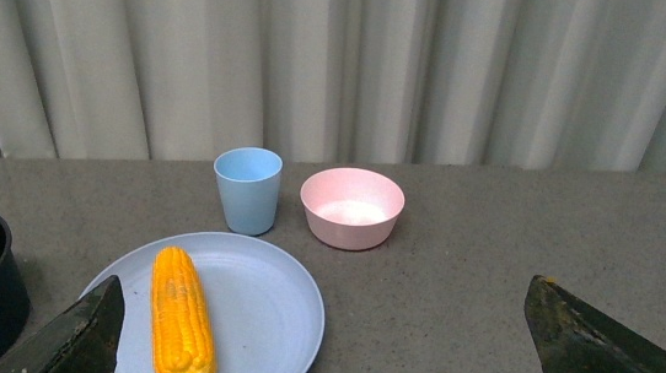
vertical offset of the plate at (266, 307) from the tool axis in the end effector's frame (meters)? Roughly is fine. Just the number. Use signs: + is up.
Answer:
-0.27
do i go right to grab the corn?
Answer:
no
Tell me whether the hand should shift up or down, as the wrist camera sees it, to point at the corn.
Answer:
down
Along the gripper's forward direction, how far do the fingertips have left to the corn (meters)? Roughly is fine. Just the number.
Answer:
0.18
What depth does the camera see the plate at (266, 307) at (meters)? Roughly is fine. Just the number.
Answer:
0.47
